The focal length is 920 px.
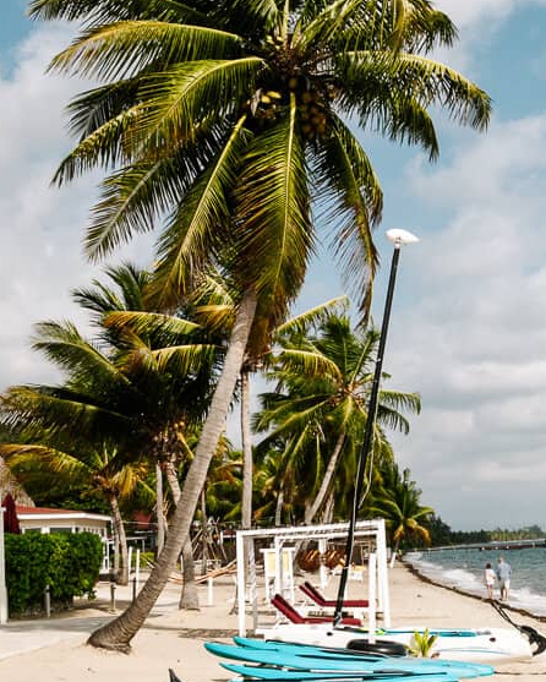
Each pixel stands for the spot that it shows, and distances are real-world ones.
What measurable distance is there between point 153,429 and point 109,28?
8.99 metres

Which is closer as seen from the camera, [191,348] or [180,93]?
[180,93]

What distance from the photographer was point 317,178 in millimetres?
15896

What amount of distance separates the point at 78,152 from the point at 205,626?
9861mm

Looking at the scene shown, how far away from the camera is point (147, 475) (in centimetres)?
3940

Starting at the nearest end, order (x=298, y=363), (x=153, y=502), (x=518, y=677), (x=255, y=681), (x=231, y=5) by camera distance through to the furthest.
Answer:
(x=255, y=681)
(x=518, y=677)
(x=231, y=5)
(x=298, y=363)
(x=153, y=502)

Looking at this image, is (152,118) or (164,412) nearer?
(152,118)

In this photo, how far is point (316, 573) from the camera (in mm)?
42222

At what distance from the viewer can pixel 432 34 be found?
52.0 ft

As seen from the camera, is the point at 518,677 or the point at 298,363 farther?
the point at 298,363

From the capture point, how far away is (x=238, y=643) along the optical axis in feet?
40.0

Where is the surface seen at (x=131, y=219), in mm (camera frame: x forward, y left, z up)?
(15266, 2297, 1945)

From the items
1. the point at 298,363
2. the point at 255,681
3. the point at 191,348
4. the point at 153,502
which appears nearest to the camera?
the point at 255,681

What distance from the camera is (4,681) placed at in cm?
1125

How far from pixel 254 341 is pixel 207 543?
17.9 m

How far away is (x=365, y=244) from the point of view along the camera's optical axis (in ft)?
51.2

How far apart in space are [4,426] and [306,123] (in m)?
8.89

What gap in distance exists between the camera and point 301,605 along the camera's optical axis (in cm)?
1999

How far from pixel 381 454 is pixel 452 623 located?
1803 cm

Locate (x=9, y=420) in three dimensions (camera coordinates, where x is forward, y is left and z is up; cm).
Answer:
(1915, 549, -167)

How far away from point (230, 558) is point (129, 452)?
74.9ft

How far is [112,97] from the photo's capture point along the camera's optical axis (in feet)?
51.8

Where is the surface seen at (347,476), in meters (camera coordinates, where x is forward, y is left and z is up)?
(43.54, -3.55, -6.51)
